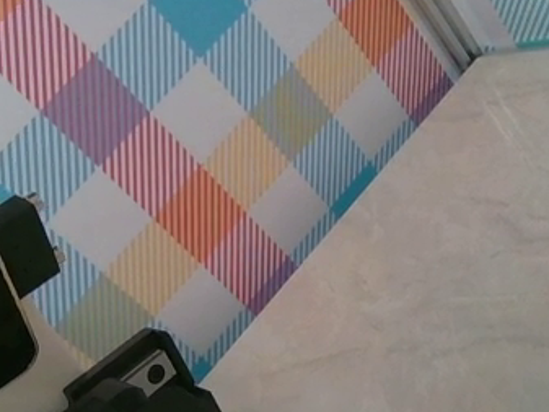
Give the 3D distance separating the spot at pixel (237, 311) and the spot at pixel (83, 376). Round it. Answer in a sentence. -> The 3D distance between the spot at pixel (237, 311) and the spot at pixel (83, 376) comes to 65 cm.
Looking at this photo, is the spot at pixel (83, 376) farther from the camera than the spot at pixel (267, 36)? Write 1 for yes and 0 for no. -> 0
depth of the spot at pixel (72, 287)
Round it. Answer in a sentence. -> As far as I can tell, the spot at pixel (72, 287) is 72 cm from the camera.
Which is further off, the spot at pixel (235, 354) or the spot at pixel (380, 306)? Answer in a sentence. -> Between the spot at pixel (380, 306) and the spot at pixel (235, 354), the one that lies farther from the camera is the spot at pixel (235, 354).
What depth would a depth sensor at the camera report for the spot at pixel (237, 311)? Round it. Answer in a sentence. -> In this image, the depth of the spot at pixel (237, 311) is roughly 83 cm.
